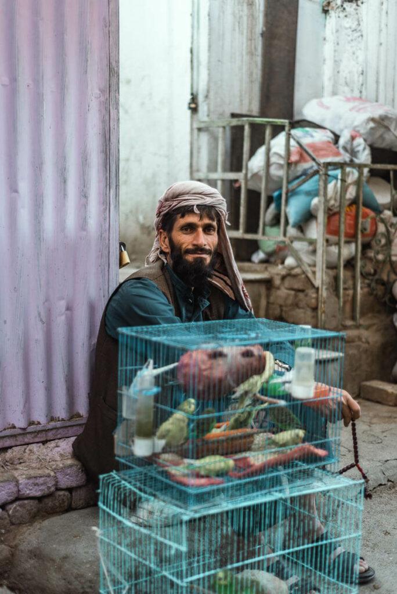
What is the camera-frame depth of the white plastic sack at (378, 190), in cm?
692.2
